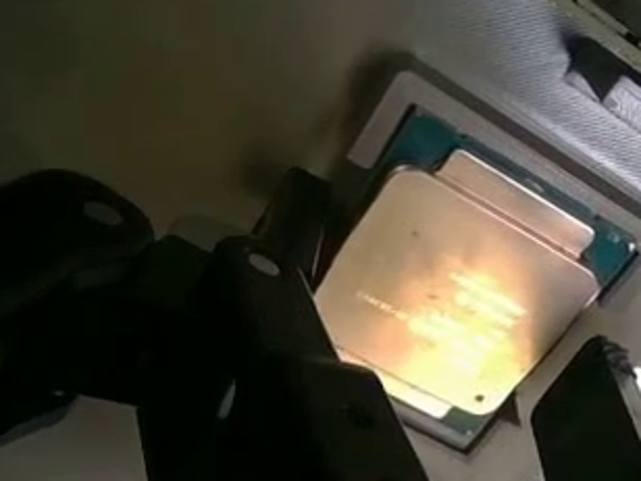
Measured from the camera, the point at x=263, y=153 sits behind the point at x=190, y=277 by 37 millimeters.
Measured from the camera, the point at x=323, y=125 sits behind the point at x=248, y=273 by 38 millimeters.
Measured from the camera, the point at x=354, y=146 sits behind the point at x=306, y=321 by 33 millimeters.
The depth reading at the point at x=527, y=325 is 142 millimeters.
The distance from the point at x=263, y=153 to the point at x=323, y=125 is 12 millimeters.
